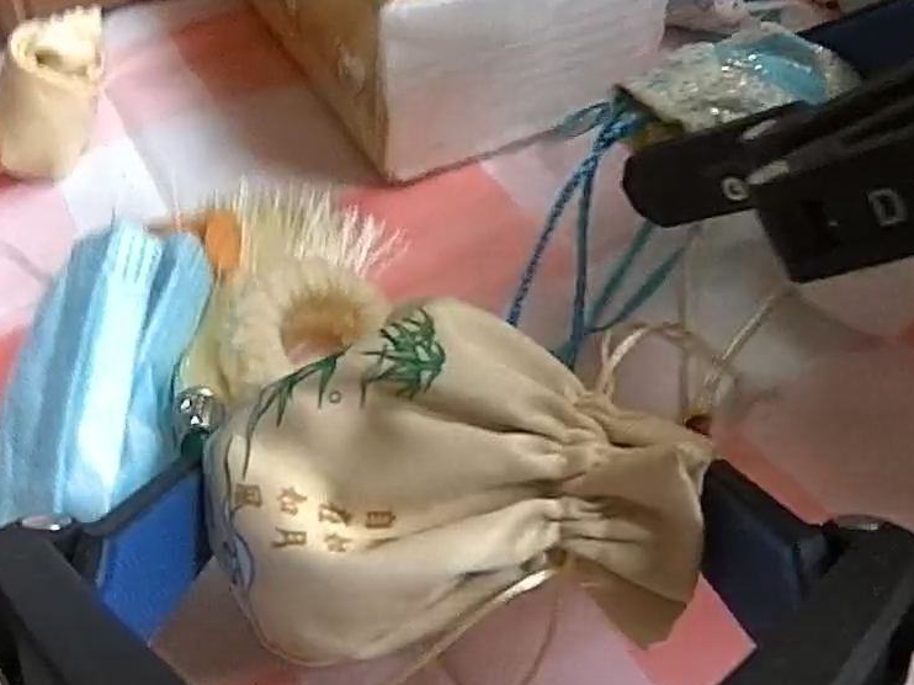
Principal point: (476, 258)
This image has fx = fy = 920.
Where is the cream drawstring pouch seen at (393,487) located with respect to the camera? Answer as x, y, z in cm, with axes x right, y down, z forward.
(-0.9, 3.4, 13.2)
